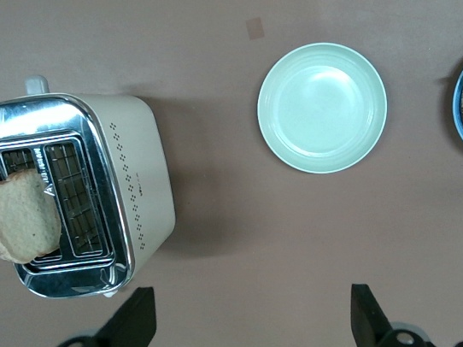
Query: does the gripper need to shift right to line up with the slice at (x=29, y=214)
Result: no
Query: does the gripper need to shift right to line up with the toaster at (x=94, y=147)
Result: no
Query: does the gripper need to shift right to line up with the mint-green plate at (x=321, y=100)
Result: yes
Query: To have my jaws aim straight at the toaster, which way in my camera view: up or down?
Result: The gripper should go up.
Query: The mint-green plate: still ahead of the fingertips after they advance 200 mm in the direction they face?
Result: yes
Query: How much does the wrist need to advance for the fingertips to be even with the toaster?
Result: Estimated 213 mm.
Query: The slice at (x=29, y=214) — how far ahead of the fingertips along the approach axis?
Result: Roughly 216 mm ahead of the tips.
